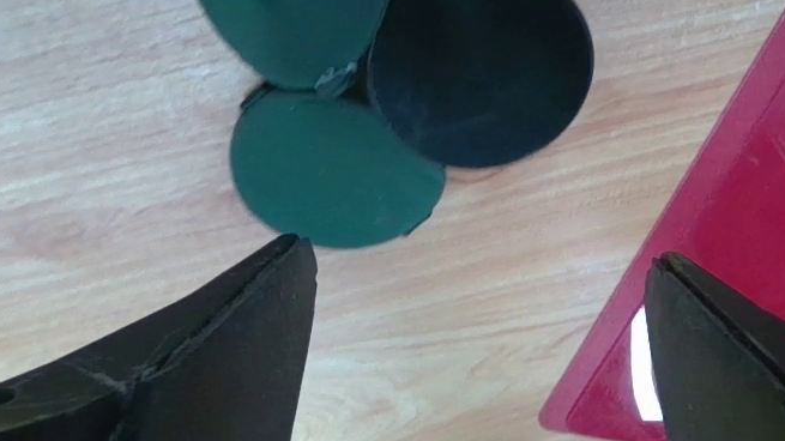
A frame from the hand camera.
[request] If each object's y is its pixel distance from the top edge of the image, which is farther from zero, the black compact near x=482, y=66 or the smaller green compact near x=332, y=168?
[reply] the smaller green compact
[request] With scissors working up from the picture's bottom, which of the black compact near x=482, y=66 or the smaller green compact near x=332, y=168 do they reach first?
[reply] the smaller green compact
[request] Sweeping your gaze from the left side of the picture, which of the smaller green compact near x=332, y=168 or the black compact near x=482, y=66 would you notice earlier?
[reply] the smaller green compact
[request] After rotating the image 180 degrees, is the smaller green compact near x=332, y=168 on the left or right of the black compact near x=482, y=66?
[reply] right
